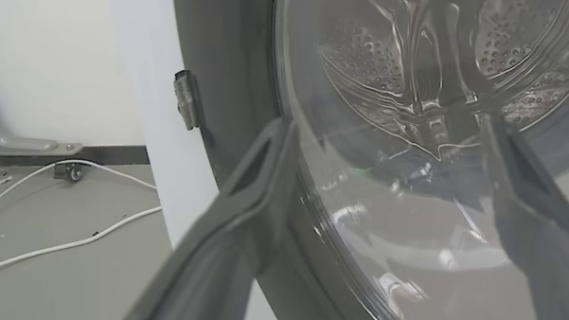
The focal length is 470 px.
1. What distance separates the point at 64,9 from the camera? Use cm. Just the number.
107.1
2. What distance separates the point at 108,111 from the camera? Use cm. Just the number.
119.0
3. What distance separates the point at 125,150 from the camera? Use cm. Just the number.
124.5
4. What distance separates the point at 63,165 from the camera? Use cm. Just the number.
124.5
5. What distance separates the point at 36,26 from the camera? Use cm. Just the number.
110.7
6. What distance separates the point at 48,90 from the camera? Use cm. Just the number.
118.9
